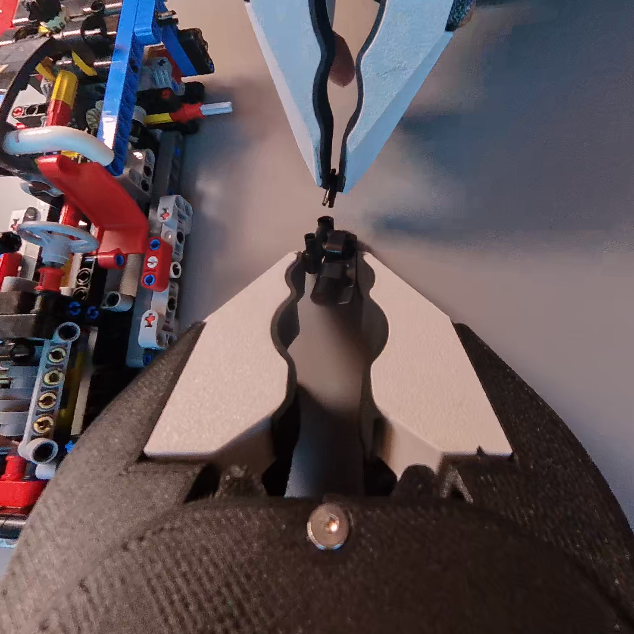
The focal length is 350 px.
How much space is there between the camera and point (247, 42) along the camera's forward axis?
190mm

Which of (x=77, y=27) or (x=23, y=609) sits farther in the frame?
(x=77, y=27)

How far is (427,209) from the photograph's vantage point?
15.2 centimetres

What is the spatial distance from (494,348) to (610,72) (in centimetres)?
14.2

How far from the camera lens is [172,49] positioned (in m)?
0.164

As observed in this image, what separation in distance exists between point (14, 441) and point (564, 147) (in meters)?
0.254

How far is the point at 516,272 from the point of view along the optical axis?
0.460ft

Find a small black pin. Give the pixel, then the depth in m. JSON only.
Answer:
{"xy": [328, 195], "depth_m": 0.143}

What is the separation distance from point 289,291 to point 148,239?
84mm

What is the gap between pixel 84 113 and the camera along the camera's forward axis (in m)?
0.172

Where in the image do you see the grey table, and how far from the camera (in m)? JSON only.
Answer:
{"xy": [566, 233], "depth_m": 0.139}

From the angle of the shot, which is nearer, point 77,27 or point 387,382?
point 387,382

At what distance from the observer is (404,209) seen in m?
0.154

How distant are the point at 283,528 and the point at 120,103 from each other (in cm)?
16.1

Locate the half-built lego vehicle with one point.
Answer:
(65, 215)

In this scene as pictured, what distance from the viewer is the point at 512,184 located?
0.480ft

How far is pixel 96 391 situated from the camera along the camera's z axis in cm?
14.6

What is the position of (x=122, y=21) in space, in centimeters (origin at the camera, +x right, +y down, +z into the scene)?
(-8.4, -12.9, 14.3)

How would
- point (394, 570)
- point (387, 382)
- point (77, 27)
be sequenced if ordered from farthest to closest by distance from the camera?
point (77, 27) > point (387, 382) > point (394, 570)

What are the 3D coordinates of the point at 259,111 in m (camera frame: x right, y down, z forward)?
(-0.030, -0.112, 0.180)
